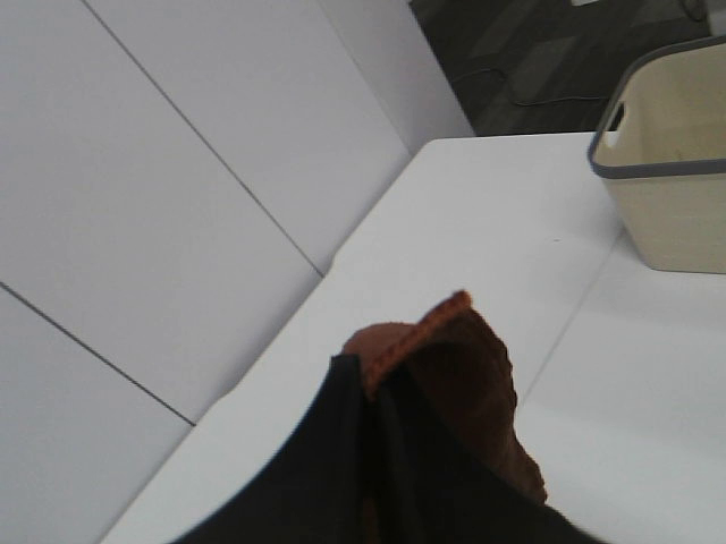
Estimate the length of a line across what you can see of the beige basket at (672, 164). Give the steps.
Physical size ≈ 29.2 cm
Edges: (657, 51), (657, 268)
Apparent size = 268 - 51 = 217 px
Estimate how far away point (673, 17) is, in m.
2.22
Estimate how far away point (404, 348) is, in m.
0.11
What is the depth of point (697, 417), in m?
0.62
